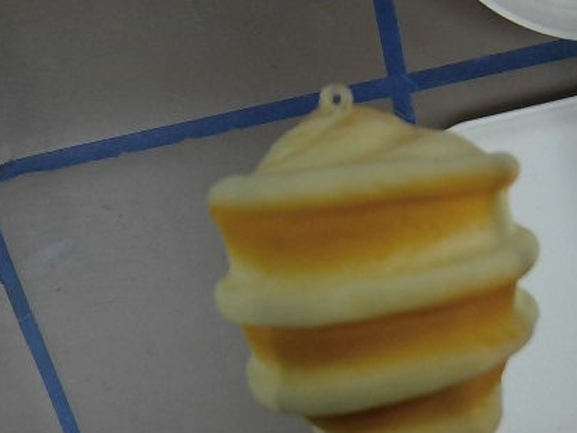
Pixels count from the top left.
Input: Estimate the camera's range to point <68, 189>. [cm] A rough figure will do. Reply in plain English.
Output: Looking through the camera, point <68, 189> is about 37 centimetres away.
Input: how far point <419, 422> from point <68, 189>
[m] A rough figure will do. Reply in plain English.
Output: The distance separating point <419, 422> and point <68, 189> is roughly 0.30 metres.
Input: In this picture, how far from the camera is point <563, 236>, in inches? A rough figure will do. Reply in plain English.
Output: The distance between the lens and point <563, 236> is 14 inches.
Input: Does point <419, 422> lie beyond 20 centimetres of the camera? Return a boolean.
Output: False
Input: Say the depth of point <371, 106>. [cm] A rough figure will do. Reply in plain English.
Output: Point <371, 106> appears at a camera distance of 34 centimetres.
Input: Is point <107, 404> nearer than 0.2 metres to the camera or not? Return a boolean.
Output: False
